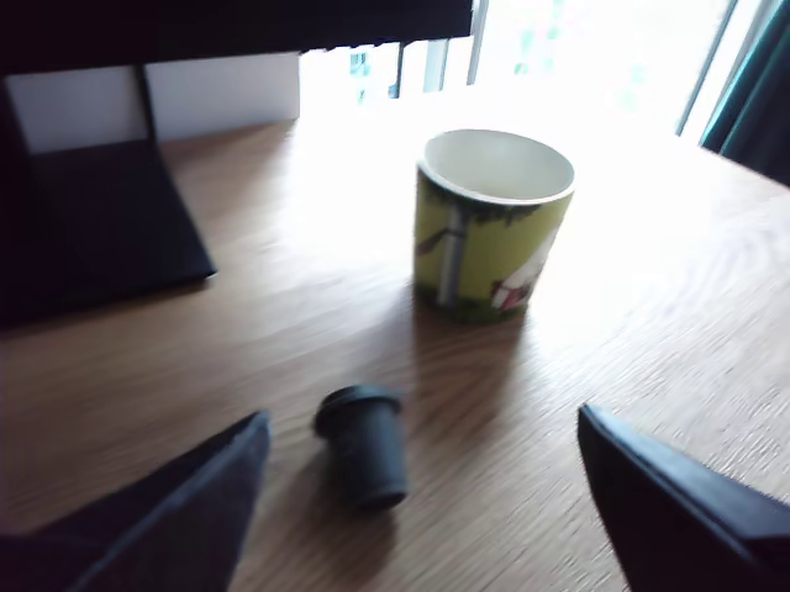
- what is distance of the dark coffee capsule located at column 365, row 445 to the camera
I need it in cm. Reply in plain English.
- Looking through the camera, the dark coffee capsule located at column 365, row 445 is about 21.4 centimeters away.
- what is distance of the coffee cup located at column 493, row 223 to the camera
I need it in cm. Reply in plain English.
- Looking through the camera, the coffee cup located at column 493, row 223 is about 26.1 centimeters away.
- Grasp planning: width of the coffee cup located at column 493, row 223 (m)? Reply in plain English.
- The span of the coffee cup located at column 493, row 223 from edge to edge is 0.072 meters.
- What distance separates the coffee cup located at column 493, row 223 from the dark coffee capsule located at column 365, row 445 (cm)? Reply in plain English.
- A string stretched from the coffee cup located at column 493, row 223 to the dark coffee capsule located at column 365, row 445 would measure 11.7 centimeters.
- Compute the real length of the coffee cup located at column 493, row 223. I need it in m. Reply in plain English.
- At full length, the coffee cup located at column 493, row 223 measures close to 0.106 meters.
